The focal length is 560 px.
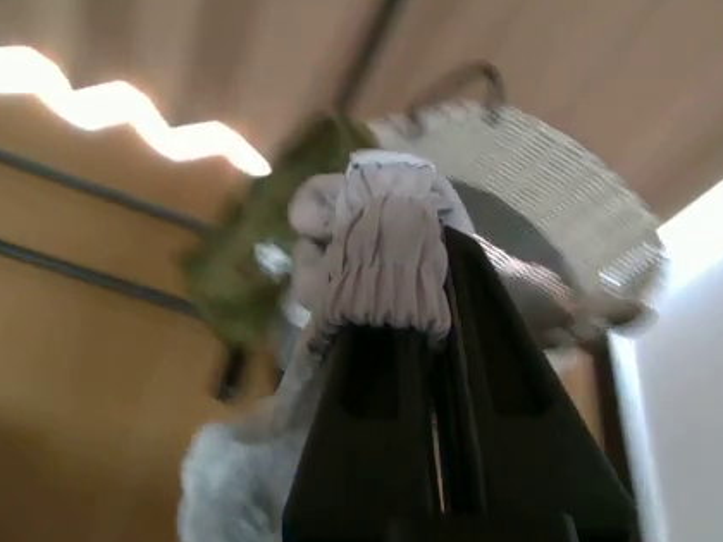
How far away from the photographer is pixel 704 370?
0.883m

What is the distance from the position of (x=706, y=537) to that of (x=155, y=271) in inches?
36.48

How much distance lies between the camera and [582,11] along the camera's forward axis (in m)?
0.795

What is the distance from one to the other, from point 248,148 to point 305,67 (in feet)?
0.597

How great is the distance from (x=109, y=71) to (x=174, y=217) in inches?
11.68

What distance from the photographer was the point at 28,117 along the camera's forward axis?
2.917ft

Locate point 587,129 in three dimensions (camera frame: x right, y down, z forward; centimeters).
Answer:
(39.4, -24.5, 93.8)

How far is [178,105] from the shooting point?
3.283ft

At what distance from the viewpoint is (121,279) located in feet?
2.691

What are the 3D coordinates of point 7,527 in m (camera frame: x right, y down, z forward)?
(-0.405, 0.295, 0.643)

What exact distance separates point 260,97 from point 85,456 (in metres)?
0.644

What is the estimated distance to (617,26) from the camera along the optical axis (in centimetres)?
79.6

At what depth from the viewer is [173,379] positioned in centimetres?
78.0

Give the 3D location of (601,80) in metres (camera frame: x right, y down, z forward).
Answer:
(0.385, -0.306, 0.862)

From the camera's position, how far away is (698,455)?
869 millimetres

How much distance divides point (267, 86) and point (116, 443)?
0.626 metres

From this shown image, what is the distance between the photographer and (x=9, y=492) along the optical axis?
2.156 feet

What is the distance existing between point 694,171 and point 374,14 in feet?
1.972
